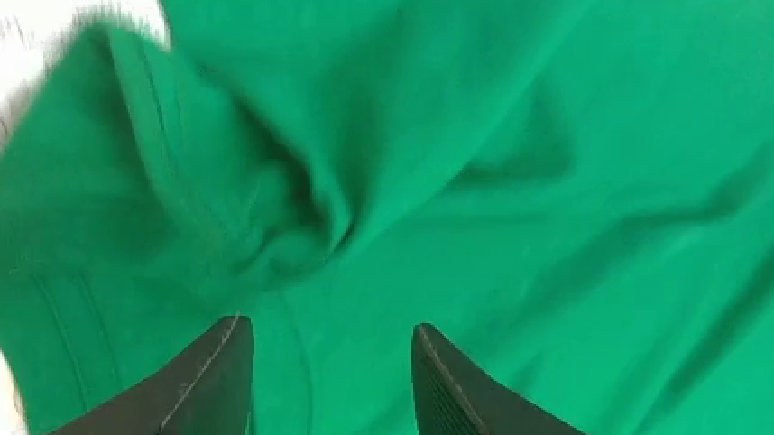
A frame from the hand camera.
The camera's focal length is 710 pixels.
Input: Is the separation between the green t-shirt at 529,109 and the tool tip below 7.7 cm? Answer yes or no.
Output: No.
